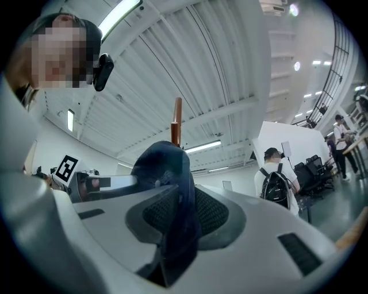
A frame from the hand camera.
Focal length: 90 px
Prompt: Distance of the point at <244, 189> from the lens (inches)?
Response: Roughly 183.9 in from the viewpoint.

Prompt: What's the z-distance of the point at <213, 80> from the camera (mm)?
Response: About 1326 mm from the camera.

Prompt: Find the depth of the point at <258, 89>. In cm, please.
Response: Maybe 122.9 cm.

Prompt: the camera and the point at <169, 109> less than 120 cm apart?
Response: no

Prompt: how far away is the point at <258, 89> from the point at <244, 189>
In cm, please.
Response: 588.5 cm

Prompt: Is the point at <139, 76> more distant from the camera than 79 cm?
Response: yes

